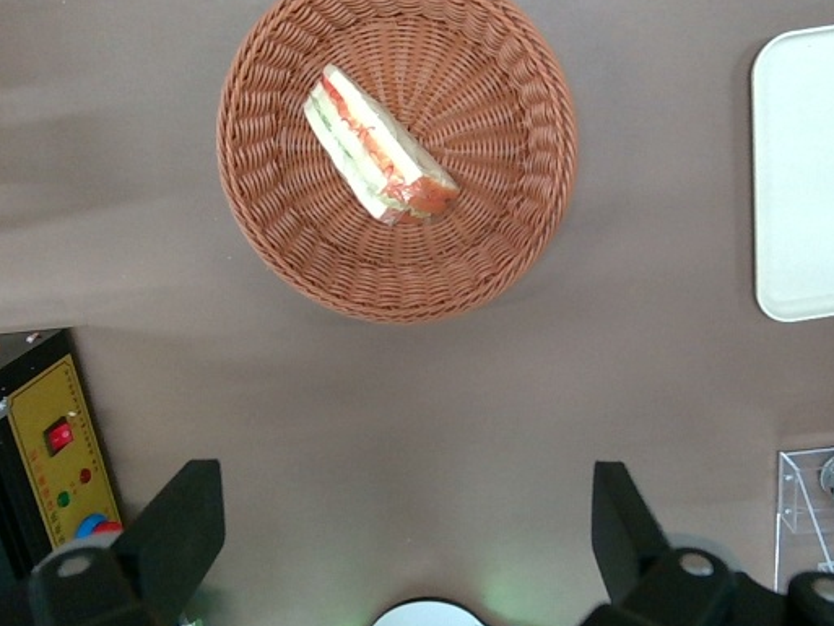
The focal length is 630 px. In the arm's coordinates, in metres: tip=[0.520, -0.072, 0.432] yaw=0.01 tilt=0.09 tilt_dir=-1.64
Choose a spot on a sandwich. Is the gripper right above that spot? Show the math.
Sandwich: at (374, 147)
Spot straight below the gripper: (446, 212)
Gap right in the image ~ -0.049 m
Gap up in the image ~ 0.063 m
Image right, in the arm's axes = (cos(yaw), sin(yaw)) = (cos(0.01), sin(0.01)) = (1.000, 0.010)
Image up, in the arm's axes = (-sin(yaw), cos(yaw)) = (-0.010, 1.000)
Move = gap right * image right + gap up * image up = -0.049 * (1.000, 0.010) + 0.063 * (-0.010, 1.000) = (-0.050, 0.063) m
Target = tip + move = (0.520, -0.072) + (-0.050, 0.063) = (0.470, -0.009) m
Length of the move = sqrt((-0.050)**2 + 0.063**2) = 0.080 m
Lined up (within 0.02 m)? 0.080 >= 0.02, so no
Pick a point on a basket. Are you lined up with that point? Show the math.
Basket: at (285, 244)
Spot straight below the gripper: (446, 212)
Gap right in the image ~ -0.139 m
Gap up in the image ~ -0.023 m
Image right, in the arm's axes = (cos(yaw), sin(yaw)) = (cos(0.01), sin(0.01)) = (1.000, 0.010)
Image up, in the arm's axes = (-sin(yaw), cos(yaw)) = (-0.010, 1.000)
Move = gap right * image right + gap up * image up = -0.139 * (1.000, 0.010) + (-0.023) * (-0.010, 1.000) = (-0.139, -0.024) m
Target = tip + move = (0.520, -0.072) + (-0.139, -0.024) = (0.381, -0.096) m
Length of the move = sqrt((-0.139)**2 + (-0.024)**2) = 0.141 m
Lined up (within 0.02 m)? 0.141 >= 0.02, so no
